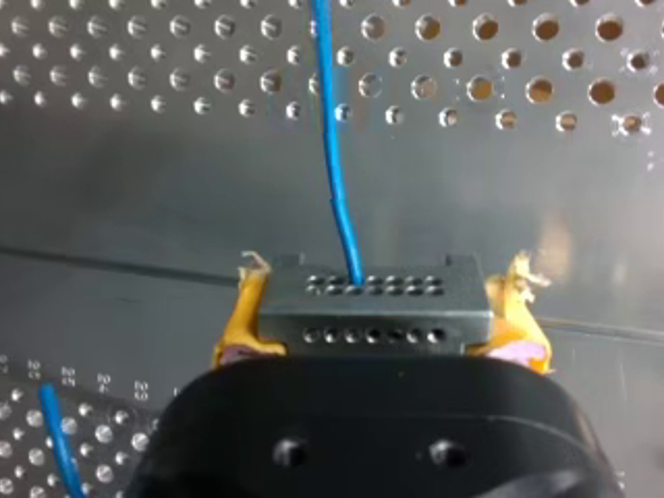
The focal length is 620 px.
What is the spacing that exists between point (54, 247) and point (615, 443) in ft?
0.829

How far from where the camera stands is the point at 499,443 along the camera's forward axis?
0.073 meters

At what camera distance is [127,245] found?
0.931ft

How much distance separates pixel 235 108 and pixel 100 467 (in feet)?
0.593

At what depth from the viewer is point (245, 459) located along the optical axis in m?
0.073

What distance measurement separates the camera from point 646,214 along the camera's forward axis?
0.669 ft

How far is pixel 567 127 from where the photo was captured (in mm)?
211

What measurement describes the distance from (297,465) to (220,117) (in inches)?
8.00

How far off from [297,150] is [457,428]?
186 mm

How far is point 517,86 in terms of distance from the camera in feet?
0.703

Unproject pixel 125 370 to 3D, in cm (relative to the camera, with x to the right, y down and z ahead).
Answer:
(-9.4, 5.6, 29.2)

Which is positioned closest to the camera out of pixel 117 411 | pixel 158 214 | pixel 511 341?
pixel 511 341

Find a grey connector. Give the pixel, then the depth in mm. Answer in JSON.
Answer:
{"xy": [370, 297], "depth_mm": 115}

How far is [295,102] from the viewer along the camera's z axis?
24.6cm

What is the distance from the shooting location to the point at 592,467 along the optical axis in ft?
0.238

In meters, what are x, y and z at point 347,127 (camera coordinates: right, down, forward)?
(0.006, -0.047, 0.239)

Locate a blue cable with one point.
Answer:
(335,156)

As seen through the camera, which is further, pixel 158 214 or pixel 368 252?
pixel 158 214
